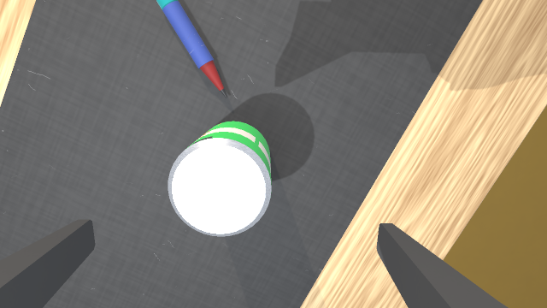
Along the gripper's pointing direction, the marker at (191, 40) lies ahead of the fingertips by 0.201 m.
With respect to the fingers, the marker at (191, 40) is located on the left.
